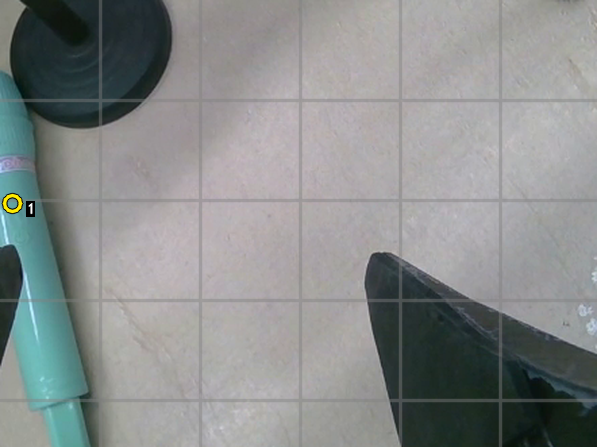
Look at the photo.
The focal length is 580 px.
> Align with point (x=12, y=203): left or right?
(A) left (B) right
A
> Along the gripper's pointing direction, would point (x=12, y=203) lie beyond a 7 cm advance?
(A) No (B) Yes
B
